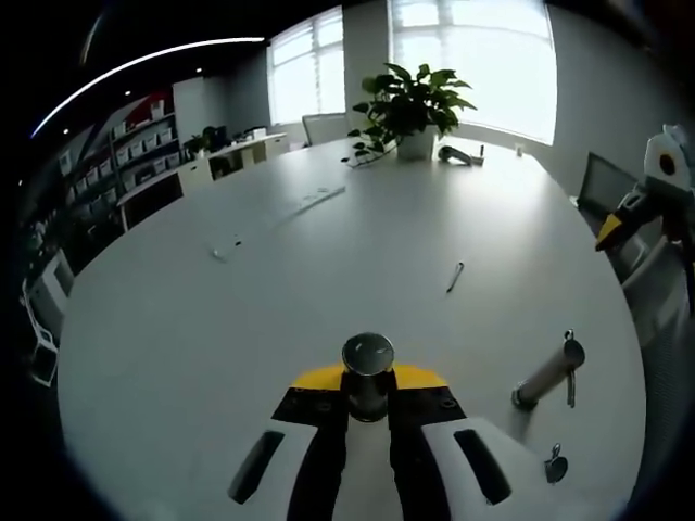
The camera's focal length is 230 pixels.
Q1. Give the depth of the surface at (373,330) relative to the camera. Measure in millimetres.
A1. 188

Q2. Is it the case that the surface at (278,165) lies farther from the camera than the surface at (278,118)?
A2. no

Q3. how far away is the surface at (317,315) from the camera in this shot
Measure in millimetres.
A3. 203

